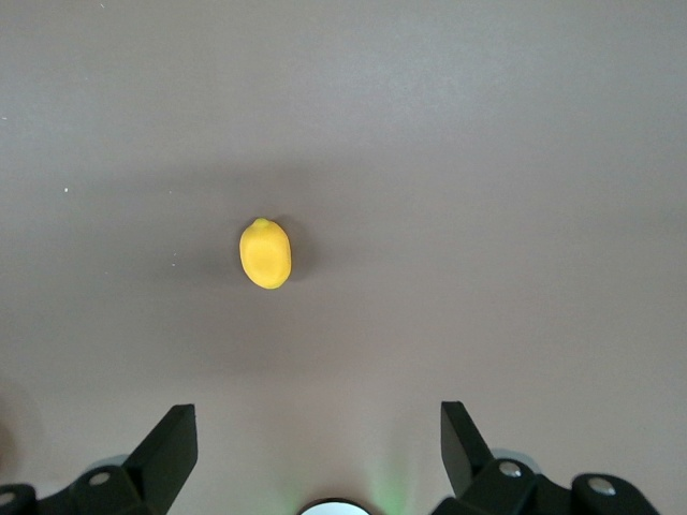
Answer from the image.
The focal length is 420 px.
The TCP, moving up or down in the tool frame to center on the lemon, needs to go 32 mm up.
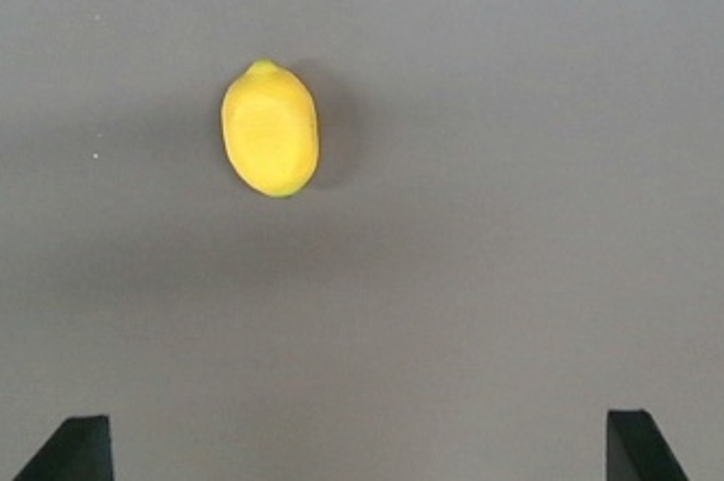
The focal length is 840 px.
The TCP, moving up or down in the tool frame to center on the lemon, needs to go 26 mm up.
